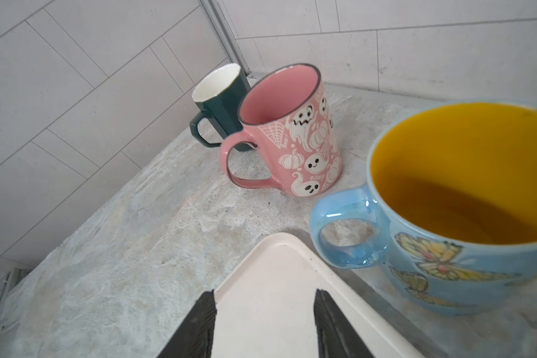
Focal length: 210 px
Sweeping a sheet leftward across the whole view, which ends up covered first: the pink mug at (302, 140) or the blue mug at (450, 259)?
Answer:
The blue mug.
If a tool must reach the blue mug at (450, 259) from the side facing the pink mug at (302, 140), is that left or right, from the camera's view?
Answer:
Left.
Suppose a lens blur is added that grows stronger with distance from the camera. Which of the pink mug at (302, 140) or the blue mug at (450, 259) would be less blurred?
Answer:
The blue mug.
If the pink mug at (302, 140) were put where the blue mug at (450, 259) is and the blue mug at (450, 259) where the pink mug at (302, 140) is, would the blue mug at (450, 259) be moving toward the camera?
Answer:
No.
